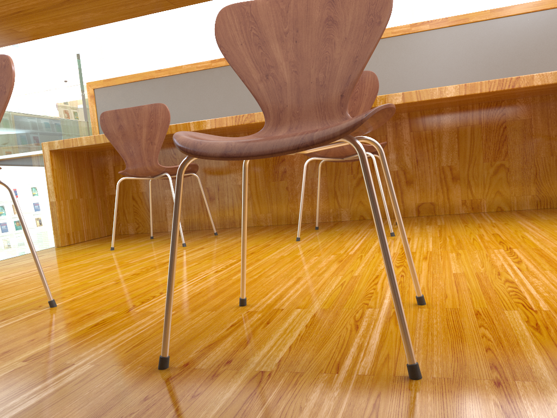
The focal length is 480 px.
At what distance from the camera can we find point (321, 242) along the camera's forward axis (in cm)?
202

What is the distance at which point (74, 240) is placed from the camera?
288cm

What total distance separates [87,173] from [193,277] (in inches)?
71.2

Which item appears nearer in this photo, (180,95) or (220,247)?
(220,247)

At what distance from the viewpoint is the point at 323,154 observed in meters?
2.11

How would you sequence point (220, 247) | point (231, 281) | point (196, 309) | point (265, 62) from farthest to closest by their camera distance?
point (220, 247), point (231, 281), point (196, 309), point (265, 62)

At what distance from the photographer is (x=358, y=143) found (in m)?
0.71

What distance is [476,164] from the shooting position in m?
2.49

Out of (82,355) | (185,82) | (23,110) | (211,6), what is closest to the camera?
(82,355)

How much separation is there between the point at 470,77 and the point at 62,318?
2224 mm

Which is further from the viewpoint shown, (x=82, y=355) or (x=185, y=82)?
(x=185, y=82)

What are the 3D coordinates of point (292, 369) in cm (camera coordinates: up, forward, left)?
(-25, 75, -2)

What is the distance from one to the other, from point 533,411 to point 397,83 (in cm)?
227

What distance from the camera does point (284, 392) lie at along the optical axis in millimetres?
675

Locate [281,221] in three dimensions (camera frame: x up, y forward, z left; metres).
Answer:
(-0.07, 2.84, -0.02)

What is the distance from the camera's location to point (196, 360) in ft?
2.72

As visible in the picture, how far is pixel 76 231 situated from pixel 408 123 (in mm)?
2024

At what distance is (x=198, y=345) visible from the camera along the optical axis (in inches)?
35.5

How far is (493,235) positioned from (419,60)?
1.19 metres

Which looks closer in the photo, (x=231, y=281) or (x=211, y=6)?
(x=231, y=281)

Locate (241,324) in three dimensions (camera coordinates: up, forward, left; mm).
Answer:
(-240, 1006, 78)

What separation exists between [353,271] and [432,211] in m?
1.33

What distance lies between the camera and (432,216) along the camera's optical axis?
2551 millimetres
